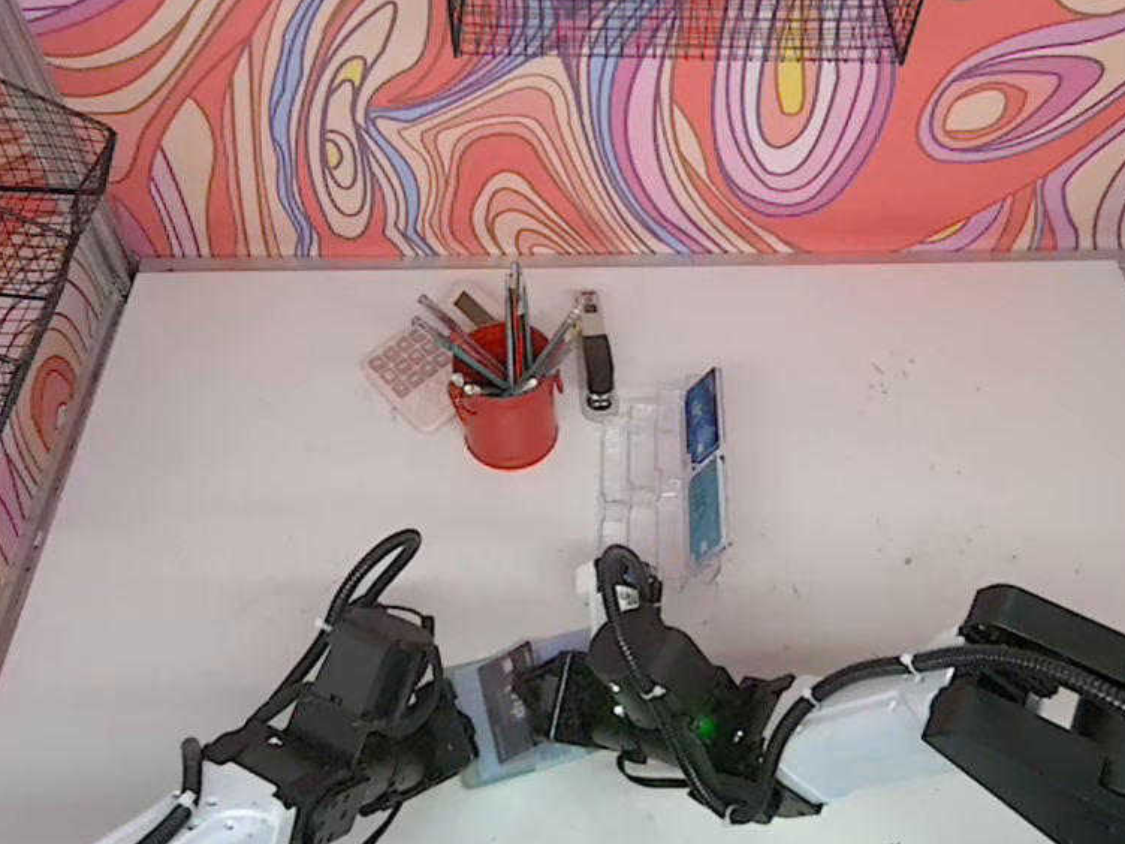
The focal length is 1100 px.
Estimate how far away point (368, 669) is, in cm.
68.1
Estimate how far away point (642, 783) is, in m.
0.78
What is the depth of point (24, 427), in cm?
107.4
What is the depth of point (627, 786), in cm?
78.9
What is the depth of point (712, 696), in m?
0.73
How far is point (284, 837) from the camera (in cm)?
59.7
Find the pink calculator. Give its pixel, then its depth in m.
(413, 365), 1.124 m
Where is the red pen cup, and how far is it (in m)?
(506, 383), 1.042 m
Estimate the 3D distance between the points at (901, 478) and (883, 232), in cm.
34.3
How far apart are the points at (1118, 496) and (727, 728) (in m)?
0.53
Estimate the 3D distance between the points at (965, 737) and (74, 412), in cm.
98.1
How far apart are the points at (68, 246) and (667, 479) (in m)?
0.51
